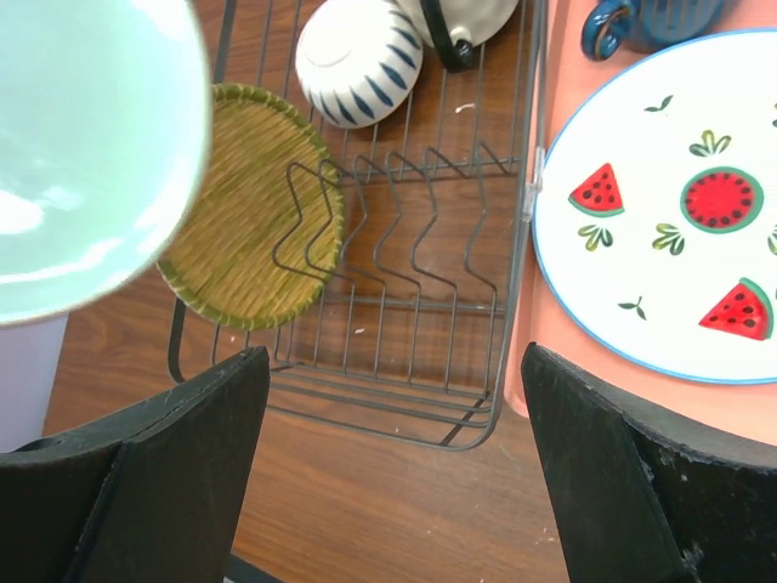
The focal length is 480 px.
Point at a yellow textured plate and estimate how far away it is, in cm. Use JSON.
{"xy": [216, 266], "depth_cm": 33.8}
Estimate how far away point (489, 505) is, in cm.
34.0
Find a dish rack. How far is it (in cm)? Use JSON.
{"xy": [397, 352], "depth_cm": 39.1}
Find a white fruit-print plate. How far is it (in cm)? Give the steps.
Location: (657, 209)
Endpoints: (654, 55), (654, 368)
Size in pixels = 368 - 55 = 313 px
Physical size: about 19.3 cm
Distance = focal length * physical size / size in pixels = 480 * 19.3 / 313 = 29.6 cm
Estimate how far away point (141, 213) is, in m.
0.213
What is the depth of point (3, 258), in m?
0.202
